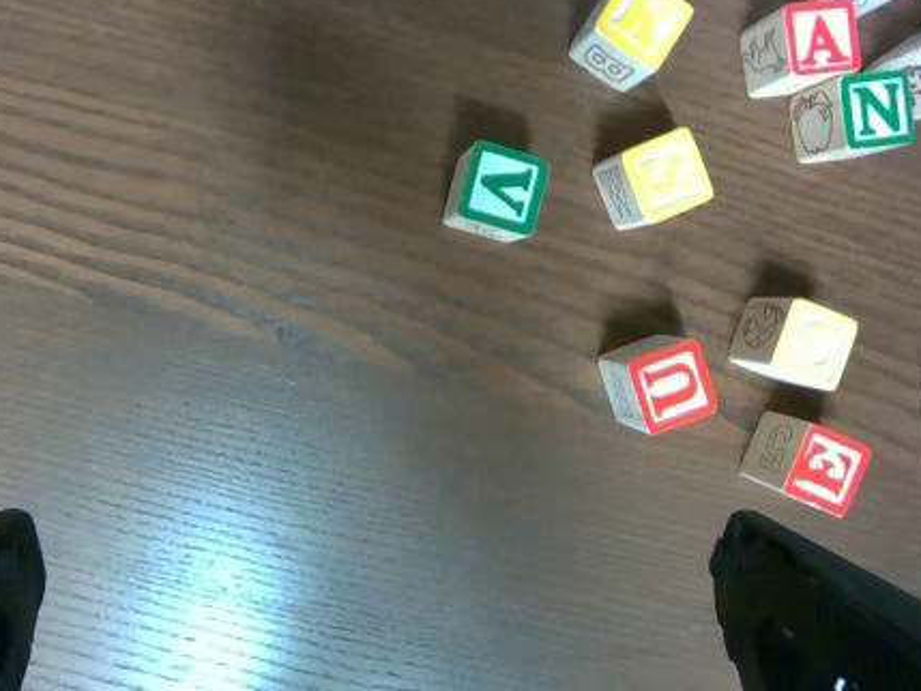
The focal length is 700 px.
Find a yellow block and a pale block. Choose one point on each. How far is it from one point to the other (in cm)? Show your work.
Yellow block: at (647, 16), depth ≈ 26.6 cm
Pale block: at (499, 187), depth ≈ 26.3 cm
Offset in the image plane ≈ 8.8 cm
Depth offset = 26.6 - 26.3 = 0.3 cm
Distance = sqrt(offset in the image plane^2 + depth offset^2) = sqrt(8.8^2 + 0.3^2) = 8.8 cm
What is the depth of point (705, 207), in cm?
30.1
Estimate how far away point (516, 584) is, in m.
0.297
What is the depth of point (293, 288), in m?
0.288
